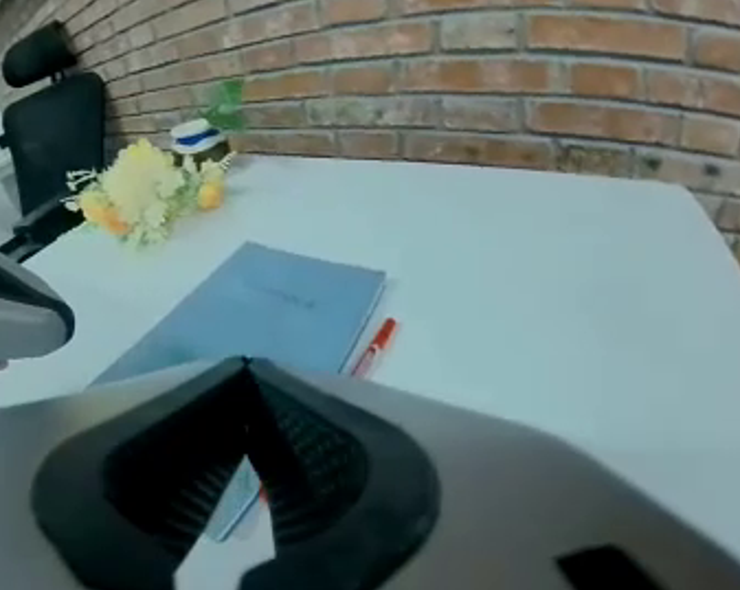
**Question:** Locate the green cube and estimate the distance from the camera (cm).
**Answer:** not in frame

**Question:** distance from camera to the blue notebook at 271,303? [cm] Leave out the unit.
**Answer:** 26.6

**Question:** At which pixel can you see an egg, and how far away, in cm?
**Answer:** egg not visible

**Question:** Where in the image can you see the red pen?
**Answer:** 374,345

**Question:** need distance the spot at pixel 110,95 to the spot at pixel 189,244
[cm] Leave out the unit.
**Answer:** 82.4

